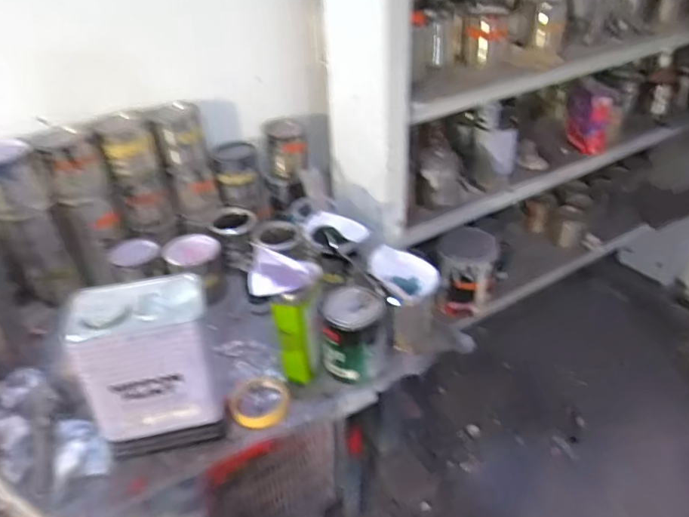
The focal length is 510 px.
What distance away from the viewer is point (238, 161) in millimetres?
1147

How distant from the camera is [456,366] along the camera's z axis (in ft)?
5.922

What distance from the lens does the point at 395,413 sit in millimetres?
1508

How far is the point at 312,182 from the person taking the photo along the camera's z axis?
3.529ft

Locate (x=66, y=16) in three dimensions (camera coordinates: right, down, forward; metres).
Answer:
(-0.505, -0.442, 0.952)

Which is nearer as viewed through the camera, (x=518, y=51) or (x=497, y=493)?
(x=518, y=51)

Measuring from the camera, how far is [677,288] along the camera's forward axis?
79.63 inches

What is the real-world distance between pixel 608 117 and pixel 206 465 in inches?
47.65

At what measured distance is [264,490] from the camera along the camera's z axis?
1.229 metres

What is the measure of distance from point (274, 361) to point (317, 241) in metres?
0.245

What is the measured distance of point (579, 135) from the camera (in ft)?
4.418

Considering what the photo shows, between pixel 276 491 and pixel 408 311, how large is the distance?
0.641 metres

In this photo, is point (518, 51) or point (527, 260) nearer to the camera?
point (518, 51)

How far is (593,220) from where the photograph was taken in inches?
65.19

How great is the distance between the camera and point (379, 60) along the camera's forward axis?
0.908m

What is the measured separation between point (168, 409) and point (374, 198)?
562mm

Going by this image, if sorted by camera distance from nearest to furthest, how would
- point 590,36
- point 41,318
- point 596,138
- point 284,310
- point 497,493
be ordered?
1. point 284,310
2. point 41,318
3. point 590,36
4. point 596,138
5. point 497,493

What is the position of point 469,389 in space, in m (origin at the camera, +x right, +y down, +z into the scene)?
(0.432, 0.451, 1.767)

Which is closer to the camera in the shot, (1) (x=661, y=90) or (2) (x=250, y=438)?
(2) (x=250, y=438)

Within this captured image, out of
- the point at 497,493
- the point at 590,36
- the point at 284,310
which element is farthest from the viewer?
the point at 497,493

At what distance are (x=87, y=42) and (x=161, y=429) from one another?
72.9 centimetres

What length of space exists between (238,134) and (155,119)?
0.664 ft

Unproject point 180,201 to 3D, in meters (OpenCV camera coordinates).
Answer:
(-0.349, -0.123, 1.116)
